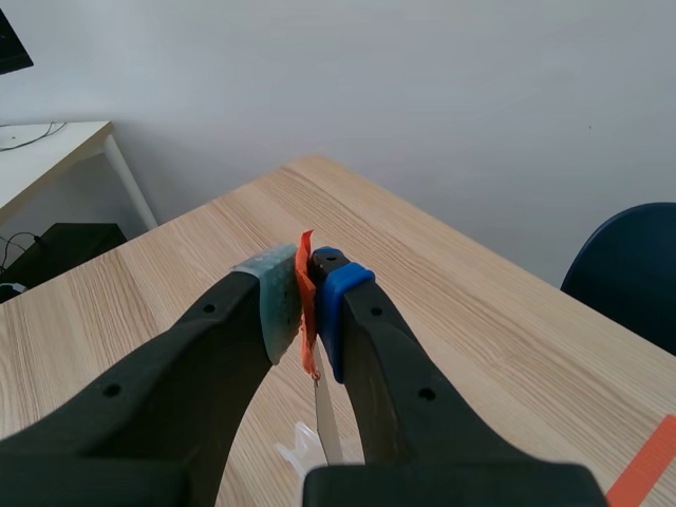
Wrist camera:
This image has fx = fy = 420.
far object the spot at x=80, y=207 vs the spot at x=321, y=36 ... The spot at x=80, y=207.
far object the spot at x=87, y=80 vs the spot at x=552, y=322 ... The spot at x=87, y=80.
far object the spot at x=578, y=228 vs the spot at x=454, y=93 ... The spot at x=578, y=228.
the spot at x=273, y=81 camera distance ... 948mm.
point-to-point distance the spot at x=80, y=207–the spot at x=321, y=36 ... 963mm.
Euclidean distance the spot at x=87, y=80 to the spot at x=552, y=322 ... 1184mm.
